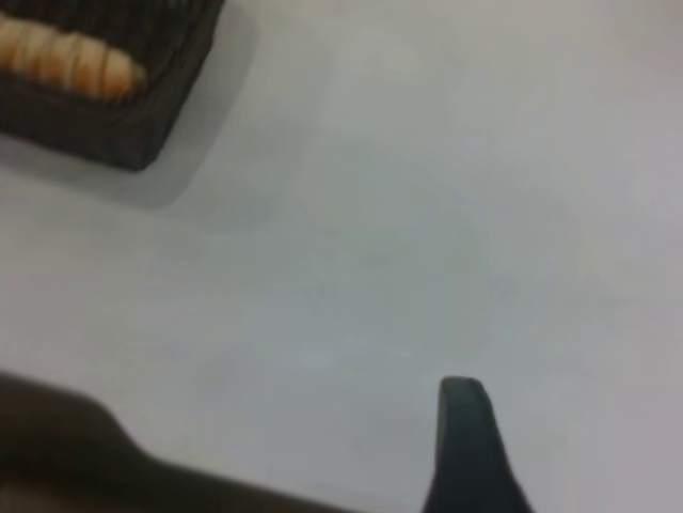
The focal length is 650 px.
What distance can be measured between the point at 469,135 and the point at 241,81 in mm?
181

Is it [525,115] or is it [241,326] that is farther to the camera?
[525,115]

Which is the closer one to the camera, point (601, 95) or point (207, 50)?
point (207, 50)

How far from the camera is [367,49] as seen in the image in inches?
20.85

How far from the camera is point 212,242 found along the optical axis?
0.45 metres

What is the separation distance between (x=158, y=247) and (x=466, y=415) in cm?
36.4

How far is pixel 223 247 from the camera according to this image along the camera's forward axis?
1.467ft

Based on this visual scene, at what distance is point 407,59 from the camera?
1.739 ft

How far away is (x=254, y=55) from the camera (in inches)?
20.28

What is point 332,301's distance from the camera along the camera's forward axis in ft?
1.44

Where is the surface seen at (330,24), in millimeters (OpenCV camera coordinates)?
(-4, -195, 536)

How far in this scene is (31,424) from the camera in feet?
1.28

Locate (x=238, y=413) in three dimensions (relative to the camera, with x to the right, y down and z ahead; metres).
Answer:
(-0.060, 0.094, 0.404)

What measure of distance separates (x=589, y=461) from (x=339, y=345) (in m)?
0.17

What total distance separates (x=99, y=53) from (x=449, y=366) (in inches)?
11.86

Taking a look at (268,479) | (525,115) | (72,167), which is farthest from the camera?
(525,115)

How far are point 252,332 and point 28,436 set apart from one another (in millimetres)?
144

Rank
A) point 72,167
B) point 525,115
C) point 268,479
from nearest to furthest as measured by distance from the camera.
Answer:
1. point 268,479
2. point 72,167
3. point 525,115

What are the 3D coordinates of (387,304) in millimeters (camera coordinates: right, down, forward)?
(36, 29, 444)

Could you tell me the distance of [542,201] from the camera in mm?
490

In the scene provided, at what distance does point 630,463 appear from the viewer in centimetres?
41.8

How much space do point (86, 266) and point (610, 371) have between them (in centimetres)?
35.7

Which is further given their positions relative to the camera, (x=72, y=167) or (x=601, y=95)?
(x=601, y=95)
